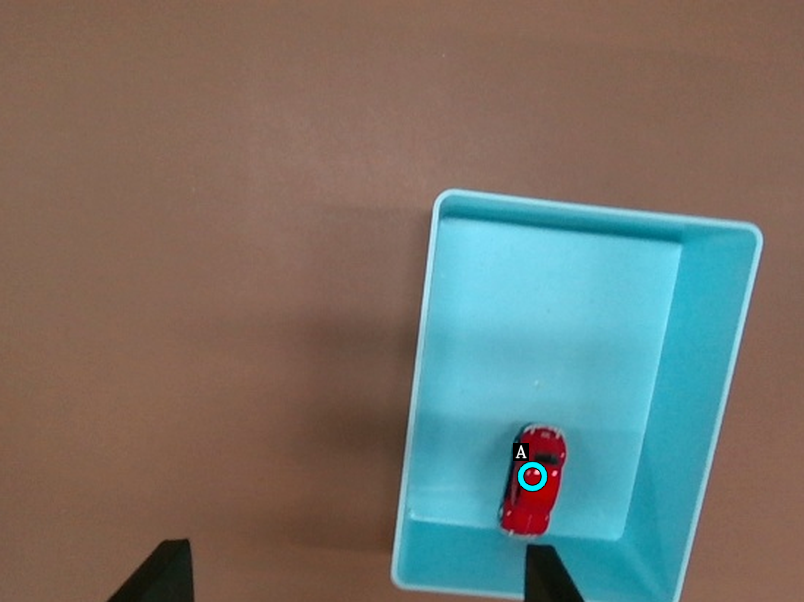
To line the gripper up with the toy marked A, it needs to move 13.0 cm right.
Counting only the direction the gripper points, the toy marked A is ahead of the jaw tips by 32.4 cm.
